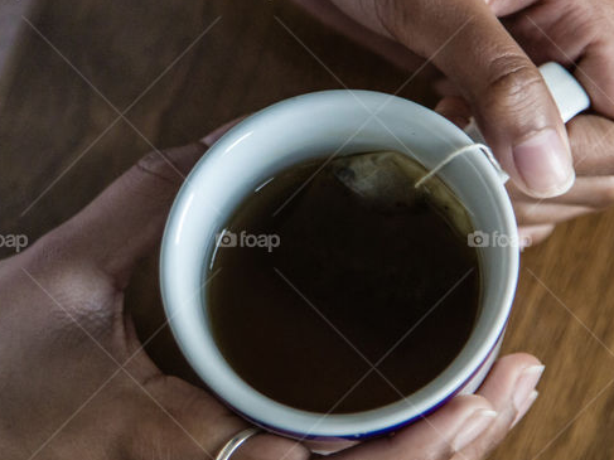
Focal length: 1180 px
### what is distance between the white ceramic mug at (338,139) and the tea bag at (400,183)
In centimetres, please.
2.0

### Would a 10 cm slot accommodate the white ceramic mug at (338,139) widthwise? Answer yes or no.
yes

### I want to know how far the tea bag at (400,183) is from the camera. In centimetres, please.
30.6

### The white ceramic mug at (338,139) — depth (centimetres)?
30.4

